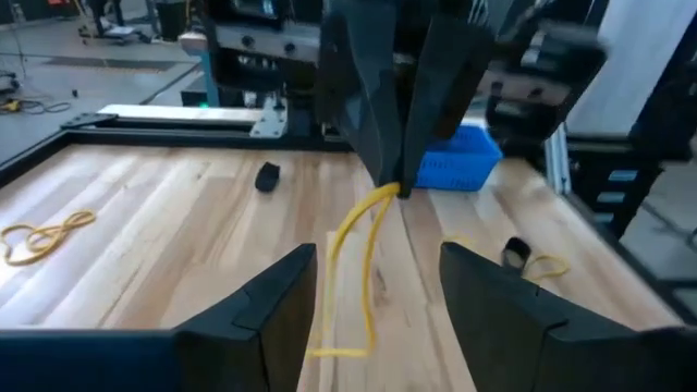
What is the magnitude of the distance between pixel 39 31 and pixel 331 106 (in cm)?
670.7

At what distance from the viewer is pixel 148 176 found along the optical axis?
1.551 ft

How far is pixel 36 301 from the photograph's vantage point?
295mm

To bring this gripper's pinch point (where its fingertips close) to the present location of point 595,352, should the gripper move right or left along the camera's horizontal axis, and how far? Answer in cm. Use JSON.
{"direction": "right", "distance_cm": 2.4}

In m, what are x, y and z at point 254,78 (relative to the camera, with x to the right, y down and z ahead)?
(-0.052, -0.065, 0.188)

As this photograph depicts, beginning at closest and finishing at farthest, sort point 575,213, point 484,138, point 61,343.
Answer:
point 61,343, point 575,213, point 484,138

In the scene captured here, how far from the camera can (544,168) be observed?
0.53 m

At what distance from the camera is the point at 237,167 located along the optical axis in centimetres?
50.7

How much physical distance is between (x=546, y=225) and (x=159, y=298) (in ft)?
1.37

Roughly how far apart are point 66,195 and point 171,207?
13.7cm

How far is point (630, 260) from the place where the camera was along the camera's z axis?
0.37m

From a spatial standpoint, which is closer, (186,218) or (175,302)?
(175,302)

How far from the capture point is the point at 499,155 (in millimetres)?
446

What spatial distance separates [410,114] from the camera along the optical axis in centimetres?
12.6

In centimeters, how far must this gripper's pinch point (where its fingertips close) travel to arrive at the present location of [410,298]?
22.4

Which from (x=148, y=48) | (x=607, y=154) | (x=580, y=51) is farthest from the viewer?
(x=148, y=48)

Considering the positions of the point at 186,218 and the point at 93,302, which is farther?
the point at 186,218

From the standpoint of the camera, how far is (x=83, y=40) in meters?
4.76

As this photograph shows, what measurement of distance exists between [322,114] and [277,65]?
0.130 ft

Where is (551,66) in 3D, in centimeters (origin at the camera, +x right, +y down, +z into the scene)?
(9.6, -6.4, 16.8)

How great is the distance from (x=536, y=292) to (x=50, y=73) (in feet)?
16.53

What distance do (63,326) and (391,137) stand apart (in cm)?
31.2

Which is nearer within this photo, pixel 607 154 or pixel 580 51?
pixel 580 51

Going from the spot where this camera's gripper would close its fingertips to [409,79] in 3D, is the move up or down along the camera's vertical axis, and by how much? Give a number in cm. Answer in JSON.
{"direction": "up", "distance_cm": 7.4}

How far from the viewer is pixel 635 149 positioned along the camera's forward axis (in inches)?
22.25

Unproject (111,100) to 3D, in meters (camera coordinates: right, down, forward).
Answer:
(-2.160, -0.901, 3.157)

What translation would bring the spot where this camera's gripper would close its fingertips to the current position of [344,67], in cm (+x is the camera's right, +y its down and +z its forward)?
(-1.3, -7.6, 4.5)
